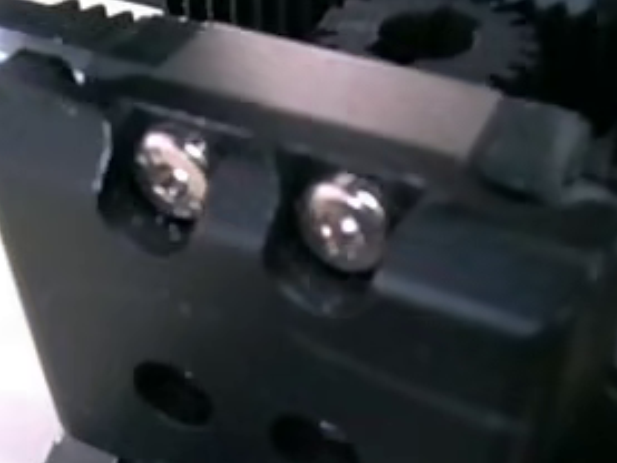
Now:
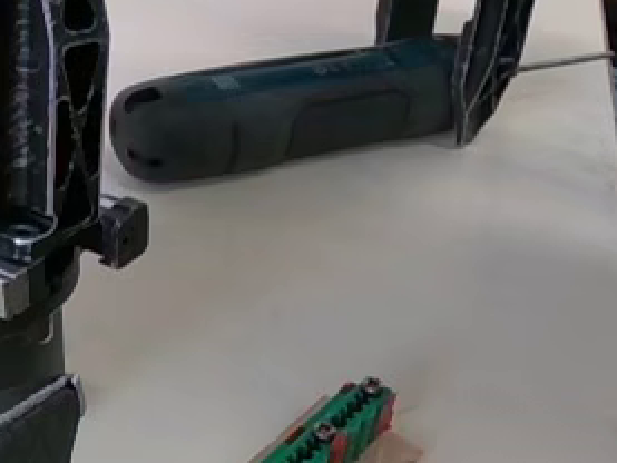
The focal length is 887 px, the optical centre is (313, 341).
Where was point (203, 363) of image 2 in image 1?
out of view
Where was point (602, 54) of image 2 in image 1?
out of view
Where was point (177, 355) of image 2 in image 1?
out of view
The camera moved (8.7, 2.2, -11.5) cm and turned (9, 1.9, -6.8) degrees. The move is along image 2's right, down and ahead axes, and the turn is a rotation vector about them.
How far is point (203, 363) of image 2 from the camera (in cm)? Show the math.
Same point in image 1: out of view, so can't triangulate
Depth ≈ 24.2 cm
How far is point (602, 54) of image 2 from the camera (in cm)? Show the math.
Same point in image 1: out of view, so can't triangulate
Depth ≈ 49.8 cm
